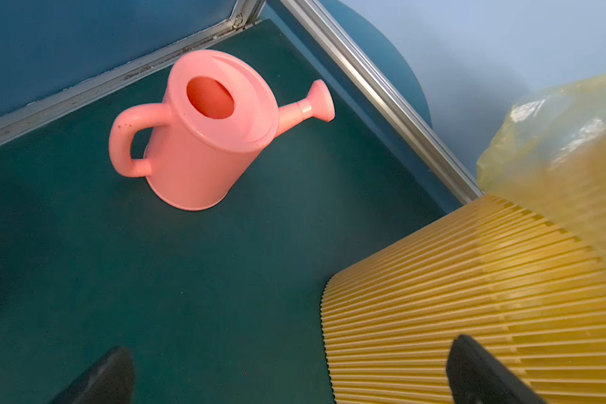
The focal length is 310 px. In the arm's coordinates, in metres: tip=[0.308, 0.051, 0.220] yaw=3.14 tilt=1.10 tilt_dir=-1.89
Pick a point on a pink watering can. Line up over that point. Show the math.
Pink watering can: pixel (215, 120)
Going straight down, the gripper lands at: (140, 373)
Gap right in the image ≈ 0.000 m
Gap up in the image ≈ 0.154 m
Image right, in the arm's axes = (cos(yaw), sin(yaw)) = (cos(3.14), sin(3.14)) = (-1.000, 0.002)
Image up, in the arm's axes = (-sin(yaw), cos(yaw)) = (-0.002, -1.000)
Move = gap right × image right + gap up × image up = 0.000 × (-1.000, 0.002) + 0.154 × (-0.002, -1.000) = (0.000, -0.154) m
Goal = tip + move = (0.308, 0.051) + (0.000, -0.154) = (0.308, -0.103) m
Length of the move = √(0.000² + (-0.154)²) = 0.154 m
Lined up before moving (within 0.02 m)? 0.154 ≥ 0.02, so no
